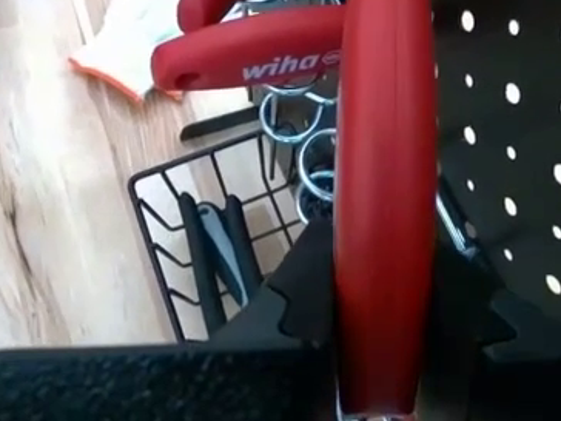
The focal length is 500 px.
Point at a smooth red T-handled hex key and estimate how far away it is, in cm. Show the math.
Location: (387, 96)
Opposite edges: (335, 181), (435, 181)
Apparent size = 435 − 335 = 100 px
True size ≈ 1.5 cm
Depth = focal length × true size ÷ apparent size = 500 × 1.5 ÷ 100 = 7.5 cm
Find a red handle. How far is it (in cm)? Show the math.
Location: (267, 48)
Opposite edges: (245, 17), (253, 83)
Apparent size = √((253 − 245)² + (83 − 17)²) = 66 px
True size ≈ 1.8 cm
Depth = focal length × true size ÷ apparent size = 500 × 1.8 ÷ 66 = 13.6 cm
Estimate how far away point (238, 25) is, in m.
0.136
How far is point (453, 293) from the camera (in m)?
0.073
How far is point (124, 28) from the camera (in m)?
0.399
